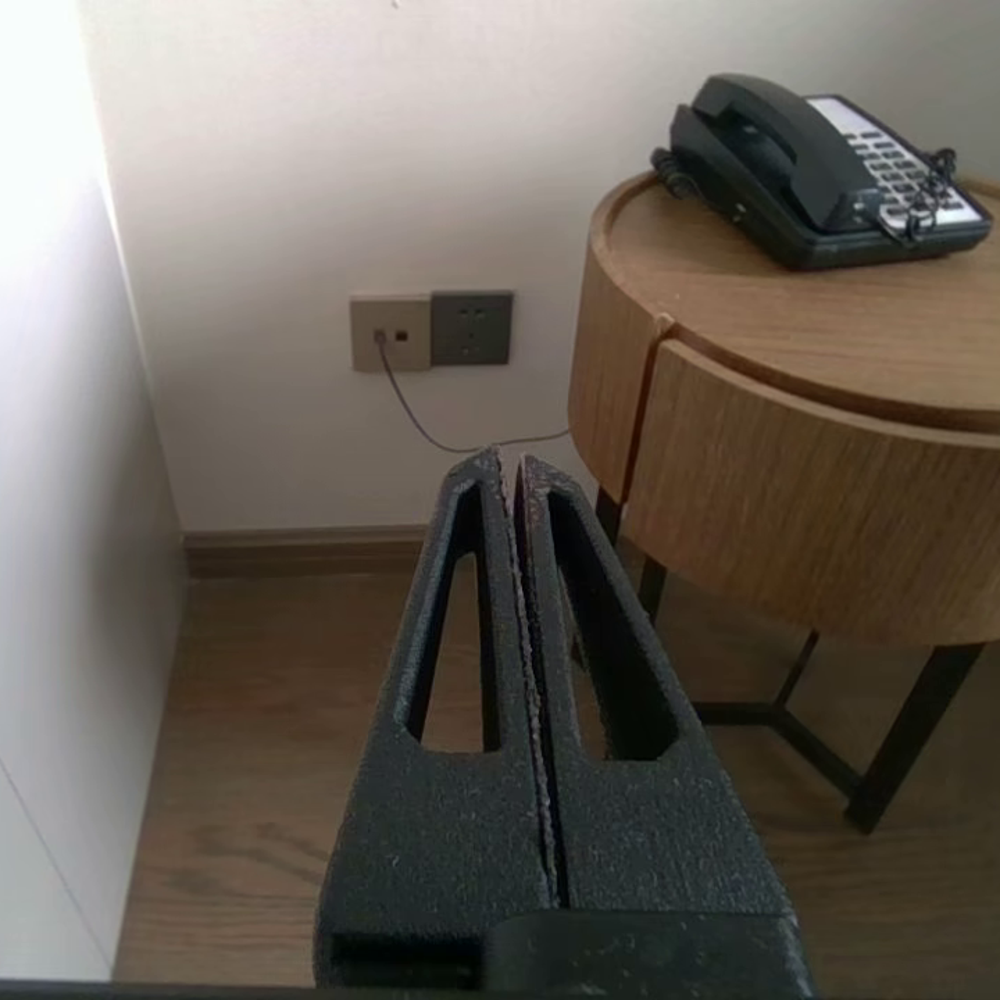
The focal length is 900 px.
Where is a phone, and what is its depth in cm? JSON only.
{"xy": [839, 196], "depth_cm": 58.4}
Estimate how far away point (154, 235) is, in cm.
87.9
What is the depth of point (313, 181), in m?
0.857
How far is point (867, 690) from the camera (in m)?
1.093
